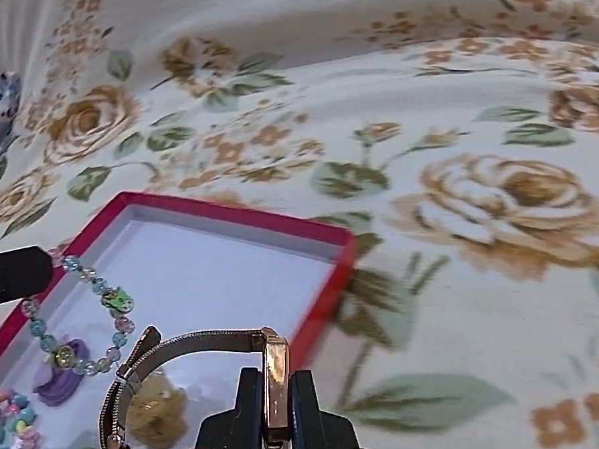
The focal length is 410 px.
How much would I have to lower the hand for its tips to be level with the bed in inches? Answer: 2.9 inches
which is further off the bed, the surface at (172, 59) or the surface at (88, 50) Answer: The surface at (88, 50)
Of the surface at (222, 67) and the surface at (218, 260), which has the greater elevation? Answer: The surface at (222, 67)
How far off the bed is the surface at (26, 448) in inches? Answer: 0.6 inches
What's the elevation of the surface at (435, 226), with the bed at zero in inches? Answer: 0.0 inches
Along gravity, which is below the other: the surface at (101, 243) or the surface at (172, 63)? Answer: The surface at (101, 243)
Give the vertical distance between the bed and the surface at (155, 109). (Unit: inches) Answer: 0.8 inches
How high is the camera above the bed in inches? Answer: 7.4 inches
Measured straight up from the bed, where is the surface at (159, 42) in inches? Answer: 3.6 inches
